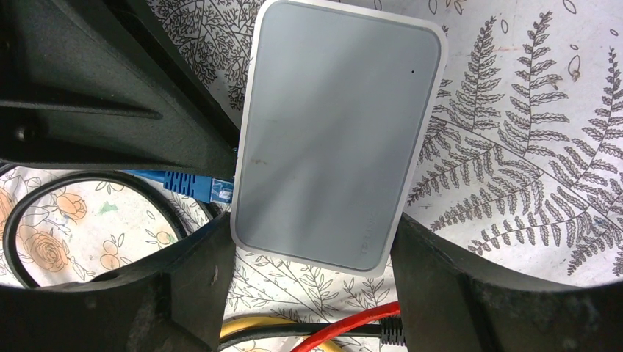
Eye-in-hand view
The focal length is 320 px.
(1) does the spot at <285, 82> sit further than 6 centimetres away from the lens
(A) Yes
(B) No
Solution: A
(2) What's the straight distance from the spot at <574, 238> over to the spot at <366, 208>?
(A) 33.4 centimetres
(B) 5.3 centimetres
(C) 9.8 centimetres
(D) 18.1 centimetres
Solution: C
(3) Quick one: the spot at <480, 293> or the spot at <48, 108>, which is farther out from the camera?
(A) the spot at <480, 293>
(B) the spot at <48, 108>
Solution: B
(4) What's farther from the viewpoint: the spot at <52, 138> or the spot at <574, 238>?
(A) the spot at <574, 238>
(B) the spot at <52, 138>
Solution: A
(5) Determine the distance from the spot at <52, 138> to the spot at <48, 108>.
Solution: 1.9 centimetres
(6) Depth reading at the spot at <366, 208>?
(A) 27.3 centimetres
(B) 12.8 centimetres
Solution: B
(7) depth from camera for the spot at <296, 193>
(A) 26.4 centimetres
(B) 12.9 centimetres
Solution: B
